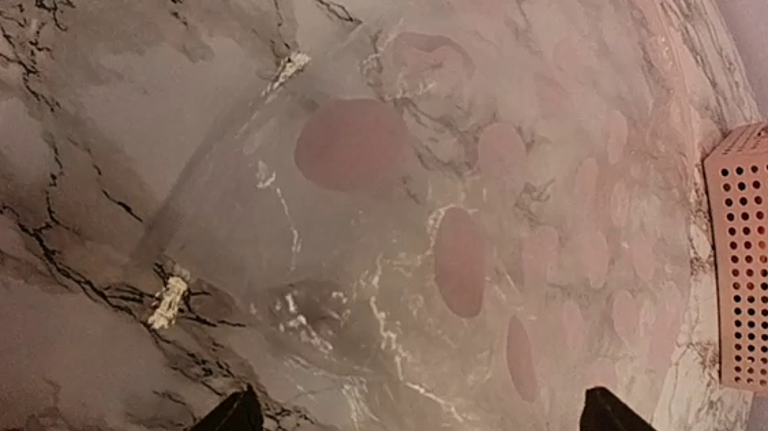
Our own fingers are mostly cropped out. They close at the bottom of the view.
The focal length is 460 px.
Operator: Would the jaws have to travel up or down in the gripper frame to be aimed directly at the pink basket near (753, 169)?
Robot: You'd move down.
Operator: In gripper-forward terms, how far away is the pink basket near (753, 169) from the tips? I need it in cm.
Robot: It's 25.6 centimeters.
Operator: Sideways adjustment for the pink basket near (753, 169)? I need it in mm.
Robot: Should be 310 millimeters right.
